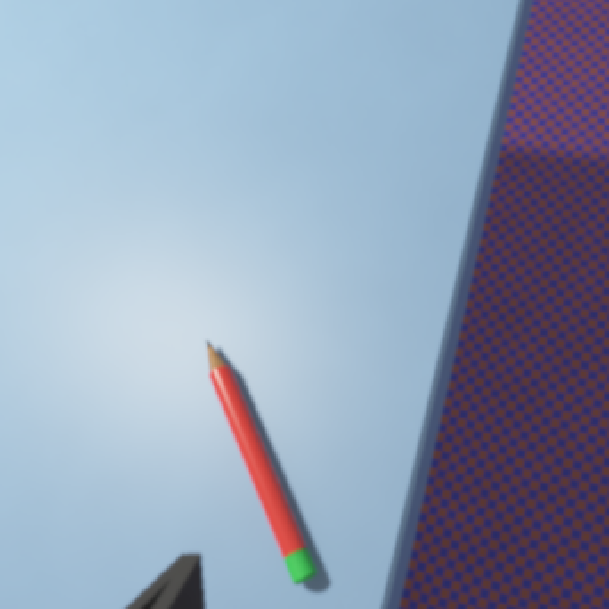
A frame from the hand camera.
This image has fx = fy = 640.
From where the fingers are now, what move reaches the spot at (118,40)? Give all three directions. left 158 millimeters, then up 160 millimeters, then forward 244 millimeters
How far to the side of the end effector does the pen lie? left 64 millimeters
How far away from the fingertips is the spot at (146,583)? 164 millimeters
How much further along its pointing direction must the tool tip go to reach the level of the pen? 107 millimeters
